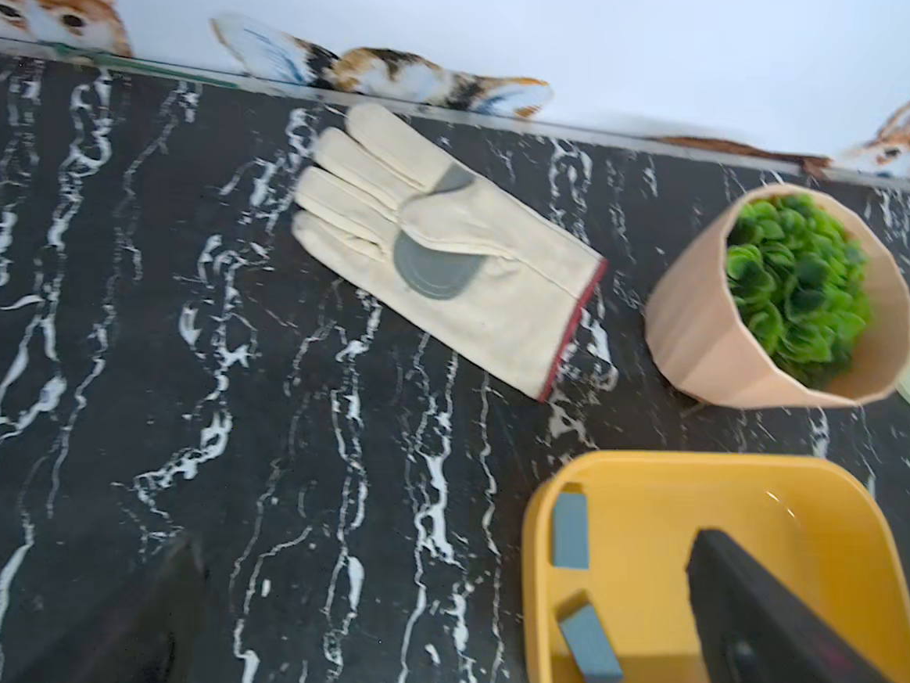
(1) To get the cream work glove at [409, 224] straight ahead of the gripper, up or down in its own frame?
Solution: down
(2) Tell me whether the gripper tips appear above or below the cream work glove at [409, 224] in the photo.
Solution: below
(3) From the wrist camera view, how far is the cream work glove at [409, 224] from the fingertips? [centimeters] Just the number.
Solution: 32.4
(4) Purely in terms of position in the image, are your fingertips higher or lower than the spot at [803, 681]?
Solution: higher
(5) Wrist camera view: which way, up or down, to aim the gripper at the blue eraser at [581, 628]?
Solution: down
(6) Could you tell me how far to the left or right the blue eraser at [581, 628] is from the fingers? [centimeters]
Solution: 8.2 right
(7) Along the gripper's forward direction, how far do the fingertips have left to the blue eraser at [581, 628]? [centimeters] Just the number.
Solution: 13.8
